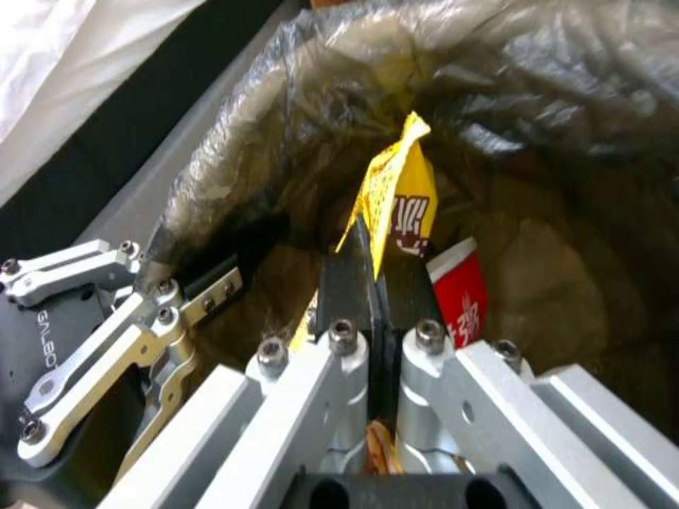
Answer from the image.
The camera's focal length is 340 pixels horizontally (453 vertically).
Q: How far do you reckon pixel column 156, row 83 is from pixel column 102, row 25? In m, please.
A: Approximately 0.145 metres.
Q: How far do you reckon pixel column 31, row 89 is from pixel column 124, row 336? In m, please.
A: Approximately 0.641 metres.
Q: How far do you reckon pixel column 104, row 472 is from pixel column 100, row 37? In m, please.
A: Approximately 0.729 metres.
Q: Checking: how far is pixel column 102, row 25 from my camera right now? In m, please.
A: Pixel column 102, row 25 sits about 0.626 metres away.
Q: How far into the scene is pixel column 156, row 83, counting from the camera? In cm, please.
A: About 76.6 centimetres.
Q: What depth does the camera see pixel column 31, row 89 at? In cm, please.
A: Pixel column 31, row 89 sits about 55.2 centimetres away.
